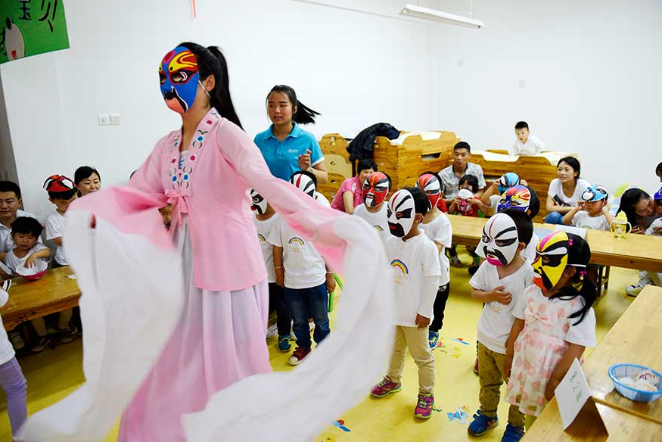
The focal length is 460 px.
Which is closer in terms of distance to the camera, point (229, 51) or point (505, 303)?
point (505, 303)

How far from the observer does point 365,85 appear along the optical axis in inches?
281

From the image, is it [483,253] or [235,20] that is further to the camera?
[235,20]

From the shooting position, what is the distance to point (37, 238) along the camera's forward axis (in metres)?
3.27

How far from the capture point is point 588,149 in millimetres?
7043

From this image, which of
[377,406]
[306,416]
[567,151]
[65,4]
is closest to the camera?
[306,416]

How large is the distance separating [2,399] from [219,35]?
13.2 ft

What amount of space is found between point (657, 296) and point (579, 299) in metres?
0.78

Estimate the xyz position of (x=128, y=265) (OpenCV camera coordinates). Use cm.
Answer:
(-47, 10, 108)

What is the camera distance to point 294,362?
3.02 metres

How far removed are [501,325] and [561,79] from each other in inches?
251

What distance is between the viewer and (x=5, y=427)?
8.38 feet

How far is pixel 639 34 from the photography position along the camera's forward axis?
21.0 ft

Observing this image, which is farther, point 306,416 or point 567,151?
point 567,151

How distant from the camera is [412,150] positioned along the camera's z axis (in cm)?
563

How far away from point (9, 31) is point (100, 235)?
9.23 feet

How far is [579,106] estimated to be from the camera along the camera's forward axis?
706 cm

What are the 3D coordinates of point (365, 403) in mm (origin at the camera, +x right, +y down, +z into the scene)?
(192, 1023, 2582)

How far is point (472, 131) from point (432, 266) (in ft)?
21.6

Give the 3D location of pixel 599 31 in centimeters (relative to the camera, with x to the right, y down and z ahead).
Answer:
(393, -278, 672)

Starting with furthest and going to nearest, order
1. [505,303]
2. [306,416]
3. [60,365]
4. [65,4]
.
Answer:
[65,4]
[60,365]
[505,303]
[306,416]

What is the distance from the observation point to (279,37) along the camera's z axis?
578cm

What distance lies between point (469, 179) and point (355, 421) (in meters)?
3.41
